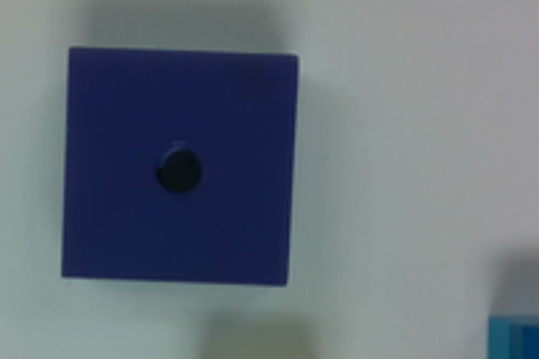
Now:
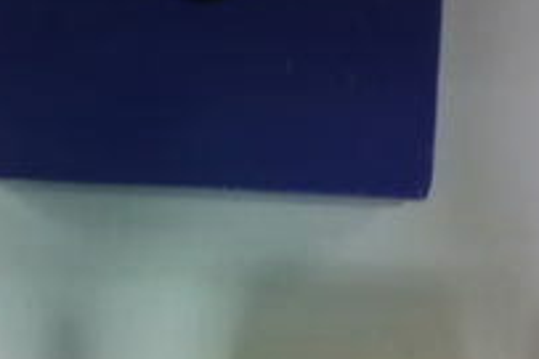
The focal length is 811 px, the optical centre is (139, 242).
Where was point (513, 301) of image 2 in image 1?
[345, 331]
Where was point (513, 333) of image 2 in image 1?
[345, 348]
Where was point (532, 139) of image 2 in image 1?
[354, 246]
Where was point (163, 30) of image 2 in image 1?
[160, 207]
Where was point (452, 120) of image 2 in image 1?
[312, 237]
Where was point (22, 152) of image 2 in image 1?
[93, 266]
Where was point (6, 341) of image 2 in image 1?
[79, 353]
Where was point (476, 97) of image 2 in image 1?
[324, 224]
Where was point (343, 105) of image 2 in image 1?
[246, 242]
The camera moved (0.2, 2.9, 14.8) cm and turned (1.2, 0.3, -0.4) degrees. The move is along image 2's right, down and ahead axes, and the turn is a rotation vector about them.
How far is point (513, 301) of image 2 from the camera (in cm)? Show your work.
In image 1: (345, 331)
Lens distortion: small
Without the rotation = (345, 331) rotated by (-1.2, -0.3, 0.4) degrees = (340, 350)
Parallax in x = 340 - 513 = -173 px
Pixels from centre = 340 - 139 = 201 px
Depth = (focal length · move right - pixels from centre · move ahead) / parallax = (811 · 0.2 - 201 · 14.8) / (-173) = (162.2 - 2974.8) / (-173) = -2812.6 / (-173) = 16.3 cm
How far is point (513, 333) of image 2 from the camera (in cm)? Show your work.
In image 1: (345, 348)
Lens distortion: small
Without the rotation = (345, 348) rotated by (-1.2, -0.3, 0.4) degrees = (340, 367)
Parallax in x = 340 - 513 = -173 px
Pixels from centre = 340 - 139 = 201 px
Depth = (focal length · move right - pixels from centre · move ahead) / parallax = (811 · 0.2 - 201 · 14.8) / (-173) = (162.2 - 2974.8) / (-173) = -2812.6 / (-173) = 16.3 cm
